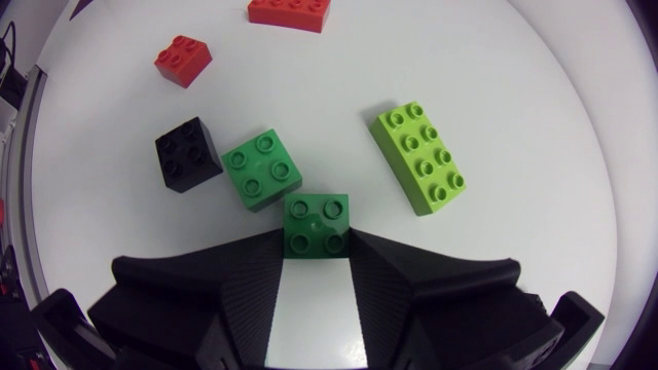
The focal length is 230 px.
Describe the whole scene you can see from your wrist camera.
A black two-fingered gripper reaches over a white surface, with a square green toy brick between its fingertips. Around it are another green brick, a black one, a longer lime green one and two red ones, one of them cut off by the top edge of the view. Some dark items and cables show at the left edge.
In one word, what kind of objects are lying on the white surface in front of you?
Bricks
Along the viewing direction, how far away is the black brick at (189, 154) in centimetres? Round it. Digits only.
11
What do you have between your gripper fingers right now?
A green toy brick.
